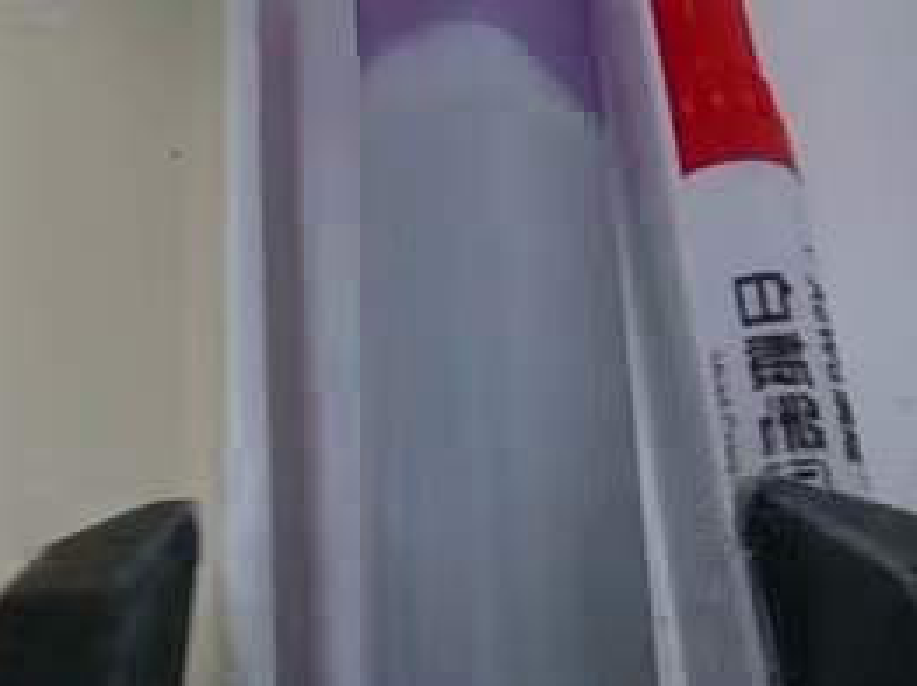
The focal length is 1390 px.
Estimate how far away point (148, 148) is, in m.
0.143
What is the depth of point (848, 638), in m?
0.085
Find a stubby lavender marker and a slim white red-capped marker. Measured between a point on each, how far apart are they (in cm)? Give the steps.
Stubby lavender marker: pixel (484, 568), depth ≈ 10.2 cm
Slim white red-capped marker: pixel (750, 222), depth ≈ 12.6 cm
Gap in the image plane ≈ 3.9 cm
Depth gap = 12.6 − 10.2 = 2.4 cm
Distance = √(gap in the image plane² + depth gap²) = √(3.9² + 2.4²) = 4.6 cm
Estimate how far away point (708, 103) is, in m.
0.131
